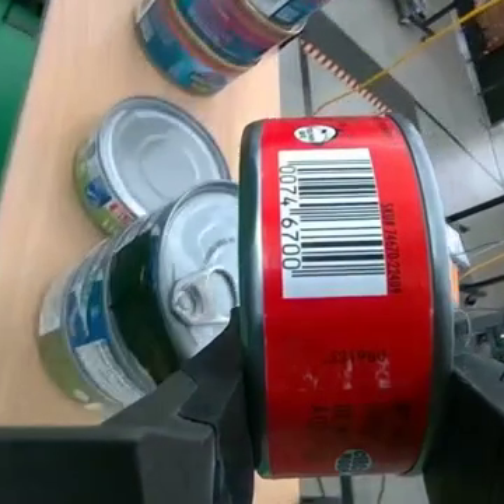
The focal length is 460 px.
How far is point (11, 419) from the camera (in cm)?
18.1
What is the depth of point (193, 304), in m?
0.149
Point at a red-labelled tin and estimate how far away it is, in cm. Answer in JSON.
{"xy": [343, 293], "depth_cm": 7.0}
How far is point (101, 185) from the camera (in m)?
0.220
